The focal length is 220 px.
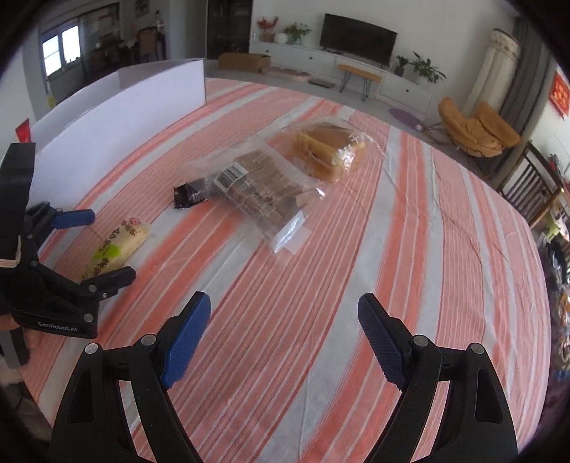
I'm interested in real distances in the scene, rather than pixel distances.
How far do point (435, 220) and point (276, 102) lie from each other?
14.46 inches

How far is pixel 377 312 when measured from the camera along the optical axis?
89 millimetres

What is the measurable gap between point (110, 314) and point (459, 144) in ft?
6.937

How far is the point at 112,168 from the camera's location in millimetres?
225

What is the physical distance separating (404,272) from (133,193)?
319 mm

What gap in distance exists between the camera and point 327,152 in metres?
0.226

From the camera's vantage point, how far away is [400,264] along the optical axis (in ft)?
0.659

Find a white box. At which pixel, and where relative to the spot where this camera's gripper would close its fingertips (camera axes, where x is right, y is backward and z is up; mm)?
(118, 110), offset (-205, -53, 191)

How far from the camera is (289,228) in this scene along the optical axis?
7.61 inches

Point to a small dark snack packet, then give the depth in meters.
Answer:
[191, 194], 0.205 meters

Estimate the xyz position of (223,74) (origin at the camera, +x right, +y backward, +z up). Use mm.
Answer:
(-715, -2081, 1952)

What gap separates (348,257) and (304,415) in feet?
0.473

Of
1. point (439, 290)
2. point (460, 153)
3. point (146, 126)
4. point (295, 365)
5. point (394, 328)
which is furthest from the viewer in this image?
point (460, 153)

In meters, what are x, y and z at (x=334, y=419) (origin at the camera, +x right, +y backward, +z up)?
(0.039, -0.116, -0.137)

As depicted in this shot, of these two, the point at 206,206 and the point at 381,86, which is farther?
the point at 381,86

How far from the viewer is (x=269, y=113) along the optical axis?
14.07 inches

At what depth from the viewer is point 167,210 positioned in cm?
21.0

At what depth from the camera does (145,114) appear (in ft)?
0.759

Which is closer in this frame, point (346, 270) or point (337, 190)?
point (346, 270)

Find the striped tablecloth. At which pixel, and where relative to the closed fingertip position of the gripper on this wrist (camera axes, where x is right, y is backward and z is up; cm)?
(428, 249), offset (17.1, -8.7, 1.9)
